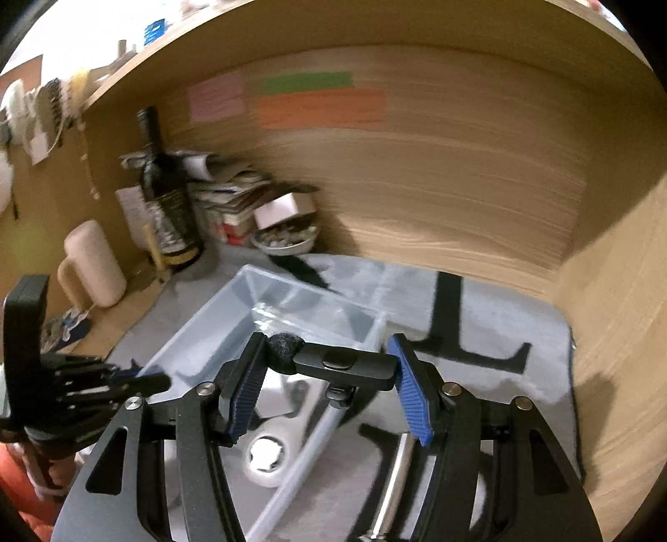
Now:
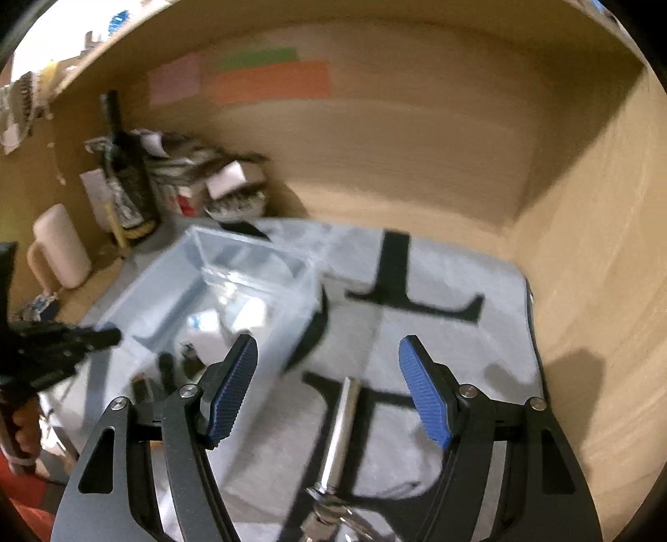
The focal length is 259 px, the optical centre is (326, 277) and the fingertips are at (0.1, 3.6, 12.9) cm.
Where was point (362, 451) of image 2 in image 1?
[412, 501]
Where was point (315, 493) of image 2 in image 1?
[367, 538]
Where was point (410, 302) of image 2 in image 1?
[463, 352]
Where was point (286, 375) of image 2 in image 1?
[342, 427]
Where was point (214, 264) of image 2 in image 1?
[265, 303]
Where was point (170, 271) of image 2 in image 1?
[219, 311]
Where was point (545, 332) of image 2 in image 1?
[583, 382]
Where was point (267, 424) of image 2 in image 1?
[322, 475]
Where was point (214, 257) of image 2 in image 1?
[264, 296]
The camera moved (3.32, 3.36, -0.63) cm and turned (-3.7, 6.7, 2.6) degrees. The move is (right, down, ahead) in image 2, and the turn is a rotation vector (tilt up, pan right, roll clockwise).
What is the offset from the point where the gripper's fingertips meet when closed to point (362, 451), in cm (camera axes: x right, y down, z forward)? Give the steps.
In image 1: (412, 501)
Lens distortion: too large to triangulate
Depth by eye: about 16.9 cm
Right of the camera: about 2.9 cm
Down from the camera: about 13.8 cm
From the fingertips = (right, down, depth) - fingertips = (2.9, 13.8, 16.9) - (0.1, 3.6, 12.9) = (2.8, 10.2, 4.0) cm
Between the fingers? no
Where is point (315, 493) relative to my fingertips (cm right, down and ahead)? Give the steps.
In image 1: (367, 538)
Lens distortion: too large to triangulate
Depth by eye: about 13.7 cm
Right of the camera: about -0.7 cm
Down from the camera: about 15.5 cm
From the fingertips = (right, down, depth) - fingertips = (-0.7, 15.5, 13.7) - (0.1, 3.6, 12.9) = (-0.8, 11.9, 0.8) cm
Between the fingers? no
